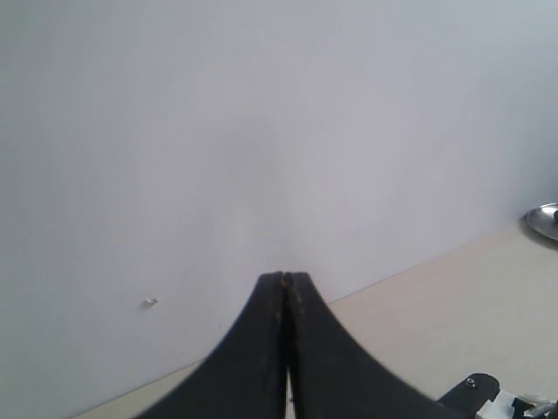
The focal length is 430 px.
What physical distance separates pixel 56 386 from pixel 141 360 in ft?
0.346

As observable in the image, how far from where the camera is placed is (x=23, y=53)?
420 mm

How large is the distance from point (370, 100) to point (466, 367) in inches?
15.45

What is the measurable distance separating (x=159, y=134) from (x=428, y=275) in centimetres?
54.8

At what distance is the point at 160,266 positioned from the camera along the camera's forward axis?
1.864 ft

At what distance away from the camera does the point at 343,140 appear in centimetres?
64.3

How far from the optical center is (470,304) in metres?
0.699

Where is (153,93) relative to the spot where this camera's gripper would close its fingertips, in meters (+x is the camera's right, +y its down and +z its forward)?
(-0.143, -0.141, 0.370)

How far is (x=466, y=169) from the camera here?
2.643 feet

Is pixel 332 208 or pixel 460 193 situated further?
pixel 460 193

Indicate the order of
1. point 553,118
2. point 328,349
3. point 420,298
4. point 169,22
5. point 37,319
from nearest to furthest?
1. point 328,349
2. point 169,22
3. point 37,319
4. point 420,298
5. point 553,118

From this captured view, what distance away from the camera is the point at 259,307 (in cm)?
9.5

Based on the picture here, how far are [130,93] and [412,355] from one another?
19.98 inches

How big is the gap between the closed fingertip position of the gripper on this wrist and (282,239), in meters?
0.531

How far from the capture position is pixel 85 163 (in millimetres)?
481

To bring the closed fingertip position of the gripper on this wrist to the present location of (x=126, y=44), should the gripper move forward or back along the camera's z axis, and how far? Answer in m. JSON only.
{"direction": "forward", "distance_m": 0.341}

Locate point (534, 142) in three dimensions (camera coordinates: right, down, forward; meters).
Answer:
(0.522, -0.096, 0.883)

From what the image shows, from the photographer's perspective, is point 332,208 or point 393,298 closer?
point 332,208

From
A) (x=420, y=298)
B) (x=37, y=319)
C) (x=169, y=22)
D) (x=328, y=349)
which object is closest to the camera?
(x=328, y=349)

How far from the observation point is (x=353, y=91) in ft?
2.041

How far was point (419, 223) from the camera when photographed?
792mm

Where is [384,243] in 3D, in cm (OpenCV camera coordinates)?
(19.1, 9.6, 76.4)

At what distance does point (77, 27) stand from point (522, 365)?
0.668 m

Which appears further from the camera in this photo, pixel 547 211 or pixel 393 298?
pixel 547 211

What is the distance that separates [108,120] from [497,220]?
78.6 cm

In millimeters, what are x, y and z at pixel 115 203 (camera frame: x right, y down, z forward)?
(-193, 17, 513)

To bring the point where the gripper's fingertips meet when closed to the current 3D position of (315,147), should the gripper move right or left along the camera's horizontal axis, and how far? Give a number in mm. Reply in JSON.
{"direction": "right", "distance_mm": 53}
